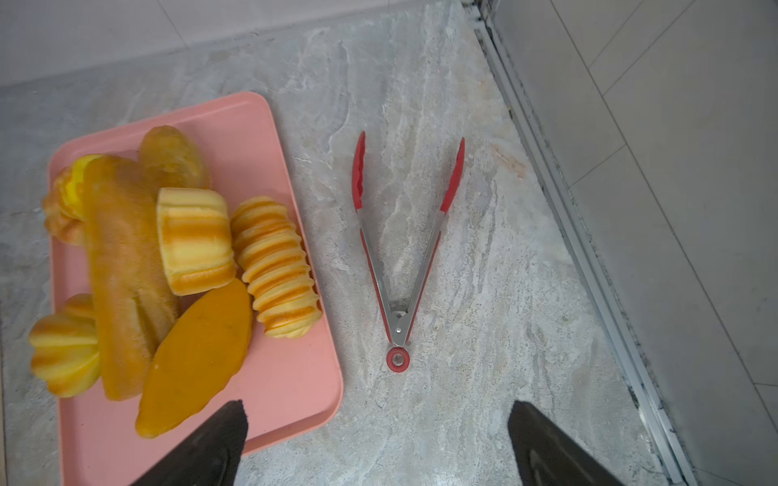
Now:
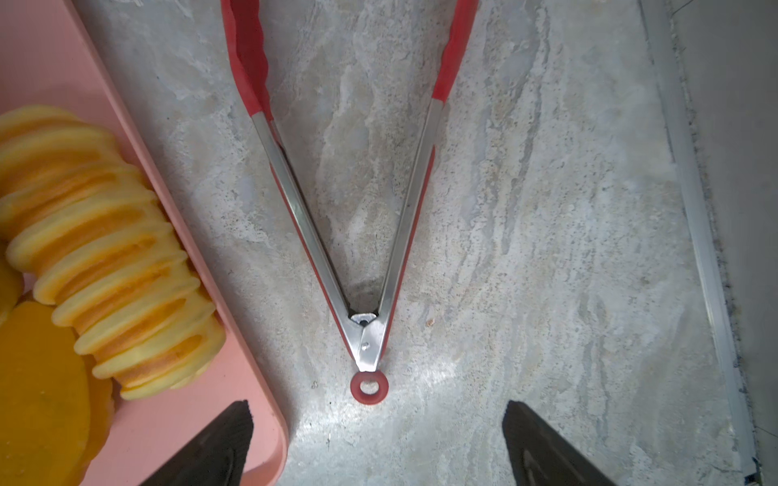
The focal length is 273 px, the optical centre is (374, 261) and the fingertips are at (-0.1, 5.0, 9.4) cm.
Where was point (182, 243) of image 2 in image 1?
[309, 263]
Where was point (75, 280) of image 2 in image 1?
[265, 269]
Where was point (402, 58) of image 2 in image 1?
[426, 193]
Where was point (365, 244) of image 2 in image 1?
[401, 278]
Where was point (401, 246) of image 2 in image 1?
[420, 281]
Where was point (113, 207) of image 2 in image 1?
[289, 239]
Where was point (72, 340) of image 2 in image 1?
[251, 301]
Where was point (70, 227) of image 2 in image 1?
[267, 245]
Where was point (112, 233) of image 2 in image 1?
[284, 250]
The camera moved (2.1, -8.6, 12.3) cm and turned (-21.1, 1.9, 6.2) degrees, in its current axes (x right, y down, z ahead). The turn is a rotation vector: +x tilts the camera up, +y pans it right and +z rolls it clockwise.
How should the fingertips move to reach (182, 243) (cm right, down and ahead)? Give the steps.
Same point in image 1: (309, 263)
Lens distortion: small
Without the rotation = (309, 263) rotated by (21.1, -1.9, -6.2) degrees = (290, 166)
Disparity in x = 290 − 182 = 108 px
Pixels from centre = 290 − 374 = -84 px
Depth = (focal length × move right − pixels from centre × move ahead) ÷ disparity = (273 × 2.1 − (-84) × 12.3) ÷ 108 = (573.3 − (-1033.2)) ÷ 108 = 1606.5 ÷ 108 = 14.9 cm
Right of the camera = (x − centre x) × depth ÷ focal length = (182 − 374) × 14.9 ÷ 273 = -10.5 cm
Down from the camera = (y − centre y) × depth ÷ focal length = (243 − 261) × 14.9 ÷ 273 = -1.0 cm
From the fingertips = (right, down, depth) − fingertips = (-10.5, -1.0, 14.9) − (-0.1, 5.0, 9.4) = (-10.4, -6.0, 5.5) cm
Between the fingers? no
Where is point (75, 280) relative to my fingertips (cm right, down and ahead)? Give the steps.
Same point in image 1: (265, 269)
Lens distortion: small
Without the rotation = (265, 269) rotated by (21.1, -1.9, -6.2) degrees = (244, 178)
Disparity in x = 244 − 75 = 169 px
Pixels from centre = 244 − 374 = -130 px
Depth = (focal length × move right − pixels from centre × move ahead) ÷ disparity = (273 × 2.1 − (-130) × 12.3) ÷ 169 = (573.3 − (-1599)) ÷ 169 = 2172.3 ÷ 169 = 12.9 cm
Right of the camera ≈ -14.1 cm
Down from the camera ≈ 0.7 cm
From the fingertips = (right, down, depth) − fingertips = (-14.1, 0.7, 12.9) − (-0.1, 5.0, 9.4) = (-14.0, -4.3, 3.5) cm
Between the fingers? no
